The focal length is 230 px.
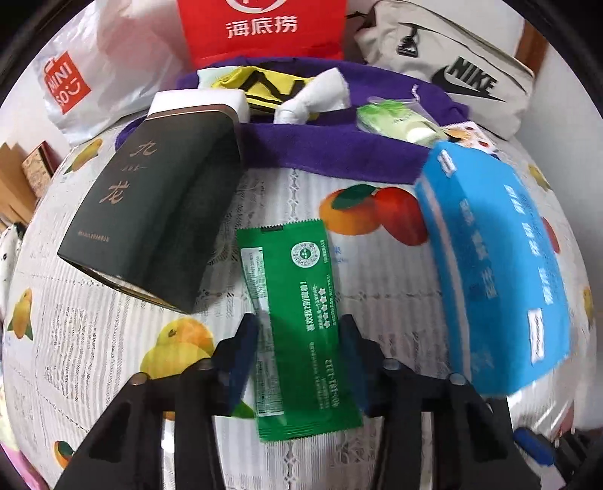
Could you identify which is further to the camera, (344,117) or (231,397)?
(344,117)

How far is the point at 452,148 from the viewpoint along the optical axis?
0.368 ft

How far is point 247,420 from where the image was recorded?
10.1 centimetres

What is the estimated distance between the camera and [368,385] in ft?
0.222

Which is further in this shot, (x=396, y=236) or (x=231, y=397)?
(x=396, y=236)

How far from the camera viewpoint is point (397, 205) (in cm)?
16.1

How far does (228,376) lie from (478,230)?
130 mm

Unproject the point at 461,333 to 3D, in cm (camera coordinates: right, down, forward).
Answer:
(9.4, 4.1, 10.4)

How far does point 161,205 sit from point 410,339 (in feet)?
0.488

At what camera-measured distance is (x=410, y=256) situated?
0.144 meters

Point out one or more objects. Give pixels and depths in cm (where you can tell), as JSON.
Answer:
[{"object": "blue tissue pack", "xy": [497, 264]}, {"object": "red paper bag", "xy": [260, 26]}, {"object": "green sachet", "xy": [294, 301], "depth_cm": 12.6}, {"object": "dark green box", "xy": [162, 210], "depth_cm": 8.6}, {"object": "white Miniso bag", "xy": [75, 83]}, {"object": "purple towel", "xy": [339, 147], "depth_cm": 14.7}]

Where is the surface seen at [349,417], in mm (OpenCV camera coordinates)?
(27, 82, 100)

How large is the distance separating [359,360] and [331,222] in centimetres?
9.6

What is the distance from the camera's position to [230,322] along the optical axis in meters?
0.125

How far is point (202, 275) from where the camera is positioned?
0.136 metres

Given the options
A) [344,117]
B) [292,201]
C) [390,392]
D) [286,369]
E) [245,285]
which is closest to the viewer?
[390,392]

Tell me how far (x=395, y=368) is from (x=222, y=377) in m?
0.062

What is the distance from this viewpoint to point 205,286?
0.134m
